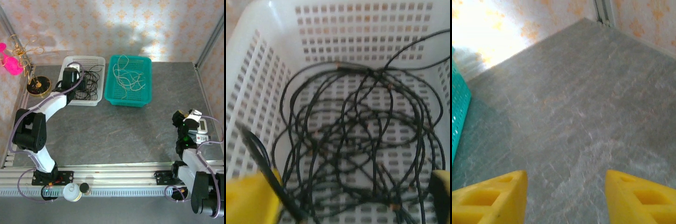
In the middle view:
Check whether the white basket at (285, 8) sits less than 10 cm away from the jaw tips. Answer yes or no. no
